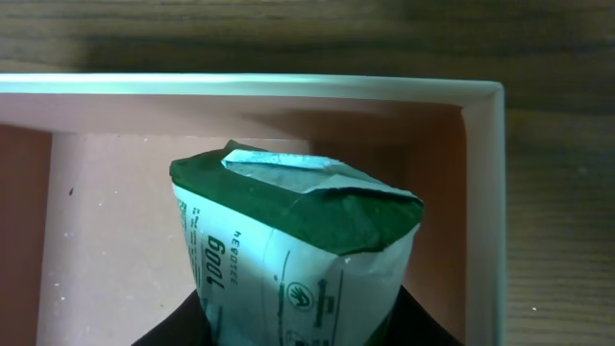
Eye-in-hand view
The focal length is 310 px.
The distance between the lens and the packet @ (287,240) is 5.2 cm.
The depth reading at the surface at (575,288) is 14.1 cm.
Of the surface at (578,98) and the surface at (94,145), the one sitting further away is the surface at (94,145).
